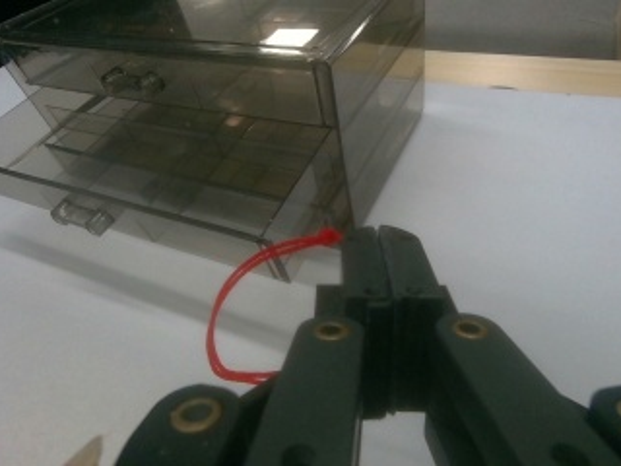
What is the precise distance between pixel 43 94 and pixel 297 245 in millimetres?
223

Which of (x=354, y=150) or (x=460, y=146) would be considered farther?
(x=460, y=146)

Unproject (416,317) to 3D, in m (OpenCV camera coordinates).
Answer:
(0.020, 0.016, 0.078)

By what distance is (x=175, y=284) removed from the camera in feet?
0.798

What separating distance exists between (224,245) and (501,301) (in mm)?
133

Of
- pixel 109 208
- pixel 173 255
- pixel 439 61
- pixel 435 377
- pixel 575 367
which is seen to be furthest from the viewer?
pixel 439 61

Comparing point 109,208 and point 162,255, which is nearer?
point 109,208

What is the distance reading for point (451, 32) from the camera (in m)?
1.821

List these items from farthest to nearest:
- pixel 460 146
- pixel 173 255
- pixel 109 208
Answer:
1. pixel 460 146
2. pixel 173 255
3. pixel 109 208

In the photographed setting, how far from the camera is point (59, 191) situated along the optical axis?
218 millimetres

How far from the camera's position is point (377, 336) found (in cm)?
7.9

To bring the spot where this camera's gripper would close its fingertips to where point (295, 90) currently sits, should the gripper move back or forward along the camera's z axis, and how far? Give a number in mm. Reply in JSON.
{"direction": "forward", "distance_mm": 73}

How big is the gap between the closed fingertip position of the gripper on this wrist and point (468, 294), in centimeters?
11.5

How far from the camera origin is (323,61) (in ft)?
0.549

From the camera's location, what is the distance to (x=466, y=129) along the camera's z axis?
0.291 metres

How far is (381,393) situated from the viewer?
0.081m

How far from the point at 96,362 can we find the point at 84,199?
0.269 ft

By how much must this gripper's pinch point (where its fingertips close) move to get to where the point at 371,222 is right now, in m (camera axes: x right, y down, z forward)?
(0.020, -0.013, 0.136)

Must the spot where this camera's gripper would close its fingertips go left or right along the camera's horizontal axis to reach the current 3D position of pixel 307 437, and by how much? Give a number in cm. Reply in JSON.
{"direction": "left", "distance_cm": 1.7}

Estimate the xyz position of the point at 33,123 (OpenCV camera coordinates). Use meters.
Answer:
(-0.185, -0.074, 0.295)

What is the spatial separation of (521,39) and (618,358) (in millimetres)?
1893

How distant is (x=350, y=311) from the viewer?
81mm

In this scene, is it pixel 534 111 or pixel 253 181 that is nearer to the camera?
pixel 253 181

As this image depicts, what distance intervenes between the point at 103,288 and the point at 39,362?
48 mm

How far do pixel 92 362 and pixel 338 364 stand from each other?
0.652 feet

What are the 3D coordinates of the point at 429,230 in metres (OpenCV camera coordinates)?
(0.068, -0.002, 0.236)

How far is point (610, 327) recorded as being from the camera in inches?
7.10
